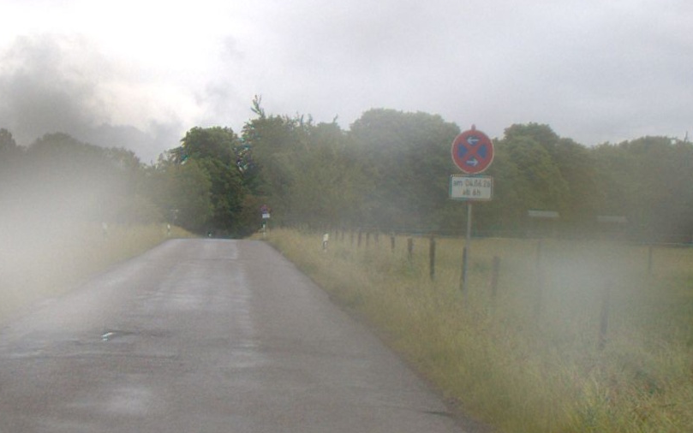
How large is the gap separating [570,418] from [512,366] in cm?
334

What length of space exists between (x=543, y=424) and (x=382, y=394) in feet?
6.68

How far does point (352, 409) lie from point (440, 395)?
183cm

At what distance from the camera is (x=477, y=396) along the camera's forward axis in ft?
42.8

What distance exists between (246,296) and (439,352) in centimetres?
874

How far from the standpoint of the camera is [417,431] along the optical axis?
10537 millimetres

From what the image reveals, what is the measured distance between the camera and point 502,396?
12.3m

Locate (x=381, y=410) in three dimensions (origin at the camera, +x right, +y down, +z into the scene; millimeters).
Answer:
(292, 1545, 11599)

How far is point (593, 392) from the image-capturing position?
10.1 metres

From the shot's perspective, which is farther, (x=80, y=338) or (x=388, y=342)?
(x=388, y=342)

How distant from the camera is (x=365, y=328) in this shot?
63.9 ft

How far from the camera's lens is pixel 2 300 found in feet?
66.0

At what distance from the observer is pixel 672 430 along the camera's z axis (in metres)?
7.60

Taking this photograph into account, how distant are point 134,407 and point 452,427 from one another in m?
2.56

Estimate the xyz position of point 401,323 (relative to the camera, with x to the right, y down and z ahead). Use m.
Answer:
(0.78, 1.47, 20.00)

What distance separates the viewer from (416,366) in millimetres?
15464

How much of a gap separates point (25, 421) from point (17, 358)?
4197mm

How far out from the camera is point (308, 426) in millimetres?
10486

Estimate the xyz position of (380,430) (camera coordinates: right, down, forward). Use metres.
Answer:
(0.26, 1.57, 10.66)
